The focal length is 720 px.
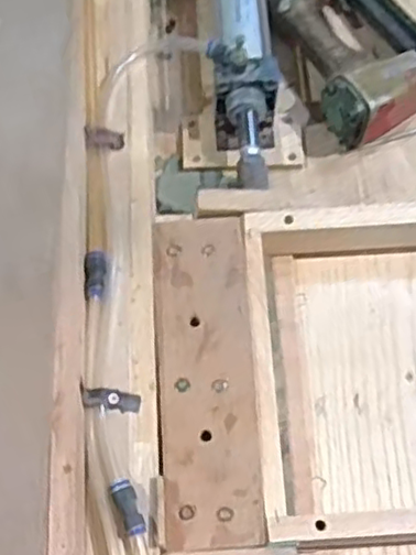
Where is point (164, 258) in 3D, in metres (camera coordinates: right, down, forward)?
(-0.038, -0.015, 0.632)

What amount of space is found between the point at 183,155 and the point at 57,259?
259 mm

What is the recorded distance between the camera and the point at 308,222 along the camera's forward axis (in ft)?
2.133

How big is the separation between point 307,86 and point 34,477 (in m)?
0.536

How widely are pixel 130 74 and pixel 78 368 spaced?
11.77 inches

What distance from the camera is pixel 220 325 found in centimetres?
60.1

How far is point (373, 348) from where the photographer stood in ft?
2.134

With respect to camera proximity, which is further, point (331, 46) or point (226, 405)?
point (331, 46)

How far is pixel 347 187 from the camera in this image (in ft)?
2.459

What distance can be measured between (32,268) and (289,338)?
24.6cm

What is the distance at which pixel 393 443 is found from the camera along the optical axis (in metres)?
0.610

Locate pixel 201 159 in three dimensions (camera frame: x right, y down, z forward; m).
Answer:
(-0.006, -0.117, 0.752)

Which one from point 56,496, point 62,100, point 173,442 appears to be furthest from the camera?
point 62,100

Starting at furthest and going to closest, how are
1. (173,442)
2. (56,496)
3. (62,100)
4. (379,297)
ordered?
1. (379,297)
2. (62,100)
3. (173,442)
4. (56,496)

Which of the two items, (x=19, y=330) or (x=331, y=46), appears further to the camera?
(x=331, y=46)

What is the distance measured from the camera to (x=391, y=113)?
744 millimetres

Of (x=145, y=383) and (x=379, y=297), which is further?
(x=379, y=297)

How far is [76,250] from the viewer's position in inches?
22.77

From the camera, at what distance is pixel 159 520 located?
523 mm

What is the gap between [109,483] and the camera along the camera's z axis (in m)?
0.514

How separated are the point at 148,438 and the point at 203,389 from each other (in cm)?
6.2

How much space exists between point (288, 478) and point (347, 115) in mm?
360

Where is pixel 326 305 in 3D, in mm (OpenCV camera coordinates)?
(110, 27, 671)
